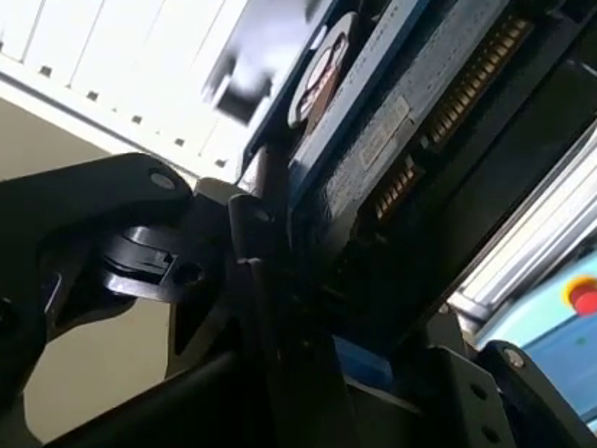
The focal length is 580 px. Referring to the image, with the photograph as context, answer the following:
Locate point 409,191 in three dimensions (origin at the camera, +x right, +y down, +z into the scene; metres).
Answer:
(0.021, -0.006, 0.106)

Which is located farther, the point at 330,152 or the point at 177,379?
the point at 330,152

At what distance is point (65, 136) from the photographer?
1.379 m

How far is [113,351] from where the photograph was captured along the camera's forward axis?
5.354 ft

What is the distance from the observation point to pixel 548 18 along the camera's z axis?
0.091m

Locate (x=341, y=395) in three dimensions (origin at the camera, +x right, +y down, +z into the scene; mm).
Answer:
(6, 24, 81)

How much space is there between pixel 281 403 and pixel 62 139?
1448mm

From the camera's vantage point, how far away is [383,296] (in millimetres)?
113

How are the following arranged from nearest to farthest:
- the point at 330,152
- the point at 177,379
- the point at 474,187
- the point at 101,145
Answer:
the point at 177,379
the point at 474,187
the point at 330,152
the point at 101,145

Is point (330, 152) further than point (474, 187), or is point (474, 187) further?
point (330, 152)

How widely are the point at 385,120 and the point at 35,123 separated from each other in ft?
4.677

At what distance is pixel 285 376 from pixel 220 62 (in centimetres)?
41.0

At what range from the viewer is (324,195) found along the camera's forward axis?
0.417ft

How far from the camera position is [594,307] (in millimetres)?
525

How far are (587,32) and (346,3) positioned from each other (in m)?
0.099

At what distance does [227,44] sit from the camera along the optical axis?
17.65 inches

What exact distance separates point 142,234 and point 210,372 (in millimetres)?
32

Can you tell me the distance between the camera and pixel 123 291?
0.106 m

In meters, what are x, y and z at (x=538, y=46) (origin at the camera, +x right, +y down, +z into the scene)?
(0.039, -0.029, 0.093)

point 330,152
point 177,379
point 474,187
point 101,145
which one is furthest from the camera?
point 101,145

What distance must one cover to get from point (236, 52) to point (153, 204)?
1.222 feet

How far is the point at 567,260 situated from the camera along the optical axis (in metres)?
0.569

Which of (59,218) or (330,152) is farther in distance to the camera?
(330,152)
